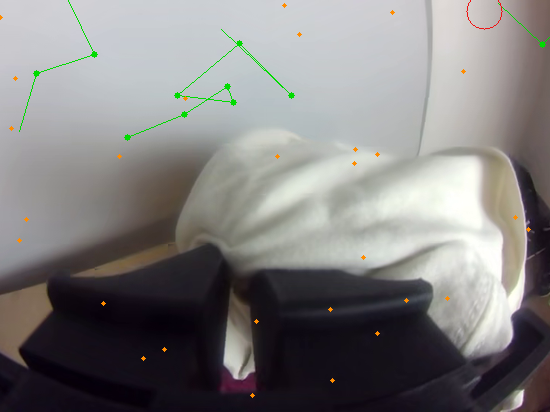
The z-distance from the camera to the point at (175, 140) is 34.7 centimetres.
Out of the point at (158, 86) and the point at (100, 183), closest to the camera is the point at (158, 86).
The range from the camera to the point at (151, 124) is 31.5 centimetres.
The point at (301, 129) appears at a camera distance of 40.9 centimetres.
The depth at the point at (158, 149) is 34.7 centimetres.
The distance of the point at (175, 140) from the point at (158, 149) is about 2.8 centimetres.
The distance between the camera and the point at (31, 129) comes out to 23.6 centimetres.
